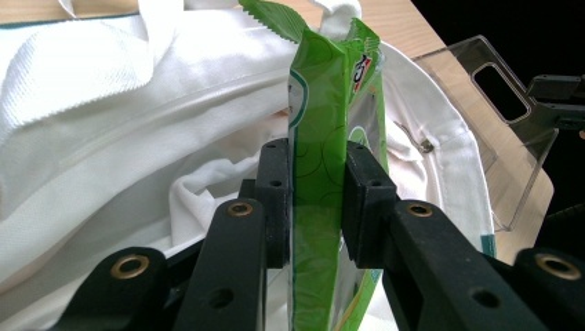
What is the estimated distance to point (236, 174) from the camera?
0.197m

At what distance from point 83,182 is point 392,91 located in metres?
0.194

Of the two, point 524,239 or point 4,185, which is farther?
point 524,239

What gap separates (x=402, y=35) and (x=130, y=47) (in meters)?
0.451

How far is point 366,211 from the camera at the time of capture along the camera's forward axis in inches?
3.18

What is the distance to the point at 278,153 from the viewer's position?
0.340 ft

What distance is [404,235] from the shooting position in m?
0.068

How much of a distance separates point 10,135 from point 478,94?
517 mm

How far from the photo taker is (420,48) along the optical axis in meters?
0.474

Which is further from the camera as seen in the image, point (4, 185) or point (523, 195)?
point (523, 195)

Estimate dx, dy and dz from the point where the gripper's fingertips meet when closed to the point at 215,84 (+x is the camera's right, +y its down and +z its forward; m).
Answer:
(-0.051, -0.046, 0.051)

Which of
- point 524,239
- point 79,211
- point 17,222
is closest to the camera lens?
point 17,222

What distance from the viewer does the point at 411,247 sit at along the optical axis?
0.213ft

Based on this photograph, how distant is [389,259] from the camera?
0.260 ft

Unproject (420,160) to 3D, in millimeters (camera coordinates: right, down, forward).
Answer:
(91, -4, 213)

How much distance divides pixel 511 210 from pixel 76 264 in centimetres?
46.8

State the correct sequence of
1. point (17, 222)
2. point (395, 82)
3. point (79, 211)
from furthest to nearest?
1. point (395, 82)
2. point (79, 211)
3. point (17, 222)

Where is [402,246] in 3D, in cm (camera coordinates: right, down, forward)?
(2.6, 1.9, 7.0)

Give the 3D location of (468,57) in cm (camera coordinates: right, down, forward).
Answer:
(24.8, -15.3, 42.0)

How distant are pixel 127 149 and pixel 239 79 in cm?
7.1

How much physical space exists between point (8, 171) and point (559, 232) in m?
0.541

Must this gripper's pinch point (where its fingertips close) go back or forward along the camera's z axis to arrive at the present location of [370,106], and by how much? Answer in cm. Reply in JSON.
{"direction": "forward", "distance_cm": 3.2}

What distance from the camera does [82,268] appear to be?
0.490 feet

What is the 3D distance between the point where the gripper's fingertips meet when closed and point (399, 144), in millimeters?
119

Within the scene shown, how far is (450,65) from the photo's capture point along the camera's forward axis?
1.483 feet

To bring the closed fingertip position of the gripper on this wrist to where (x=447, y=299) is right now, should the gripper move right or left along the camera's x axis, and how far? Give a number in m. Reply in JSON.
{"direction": "right", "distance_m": 0.016}
